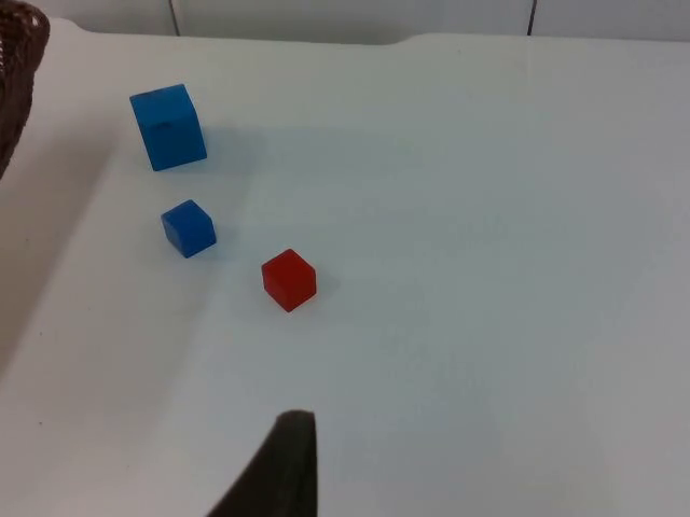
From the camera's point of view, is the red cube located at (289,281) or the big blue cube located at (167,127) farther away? big blue cube
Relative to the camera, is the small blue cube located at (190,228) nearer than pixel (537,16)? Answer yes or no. Yes
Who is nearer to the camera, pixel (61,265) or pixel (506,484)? pixel (506,484)
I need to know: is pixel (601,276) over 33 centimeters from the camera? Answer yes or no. Yes
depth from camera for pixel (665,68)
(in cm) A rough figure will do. 67
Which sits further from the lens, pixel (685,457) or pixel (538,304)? pixel (538,304)
